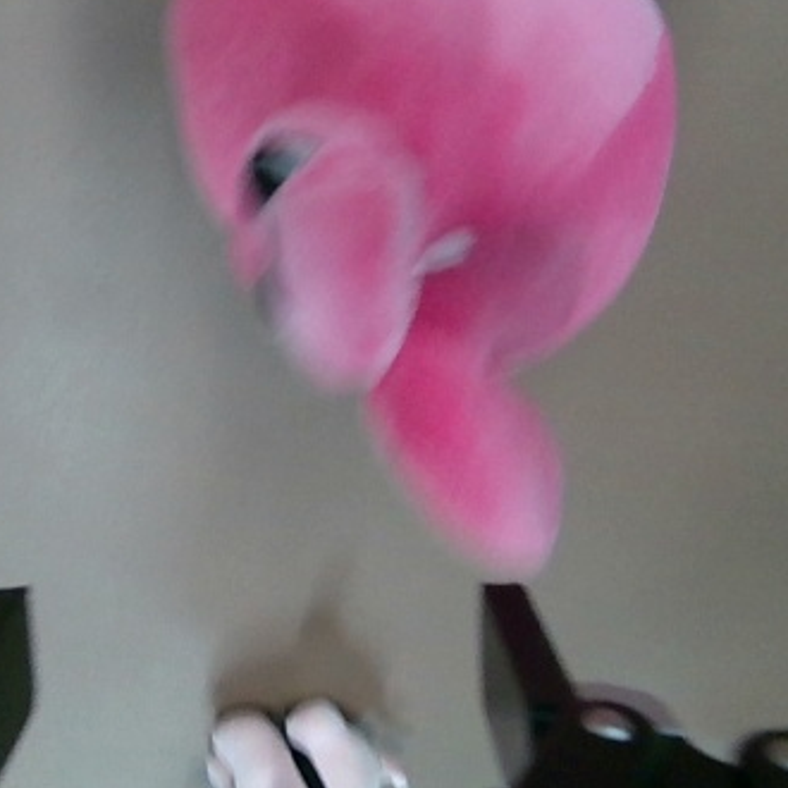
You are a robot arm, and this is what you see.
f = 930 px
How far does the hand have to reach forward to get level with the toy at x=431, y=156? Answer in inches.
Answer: 2.7
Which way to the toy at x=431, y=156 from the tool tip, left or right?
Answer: right
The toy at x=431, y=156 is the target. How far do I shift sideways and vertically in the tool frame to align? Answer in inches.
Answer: 1.5 to the right, 3.2 up
